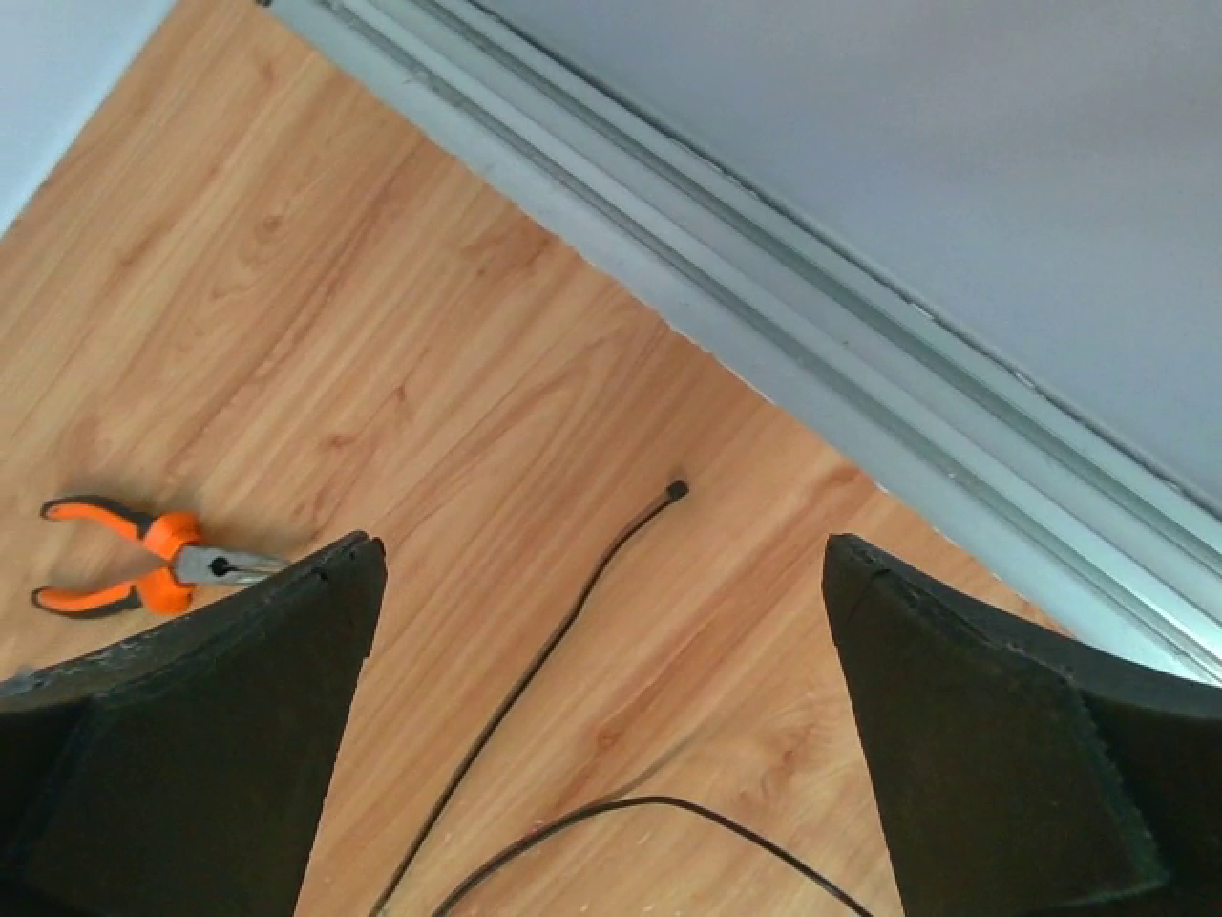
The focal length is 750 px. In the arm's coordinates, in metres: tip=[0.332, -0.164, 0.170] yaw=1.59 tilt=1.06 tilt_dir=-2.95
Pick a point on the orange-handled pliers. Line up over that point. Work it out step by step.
Orange-handled pliers: at (163, 545)
Where the gripper would land: (698, 566)
Offset right in the image ≈ -0.247 m
Offset up in the image ≈ 0.009 m
Image right, in the arm's axes = (cos(yaw), sin(yaw)) = (cos(1.59), sin(1.59)) = (-0.019, 1.000)
Image up, in the arm's axes = (-sin(yaw), cos(yaw)) = (-1.000, -0.019)
Move = offset right × image right + offset up × image up = -0.247 × (-0.019, 1.000) + 0.009 × (-1.000, -0.019) = (-0.004, -0.247) m
Goal = tip + move = (0.332, -0.164) + (-0.004, -0.247) = (0.328, -0.411) m
Distance to move = √((-0.004)² + (-0.247)²) = 0.247 m
Already lined up (within 0.02 m)? 0.247 ≥ 0.02, so no
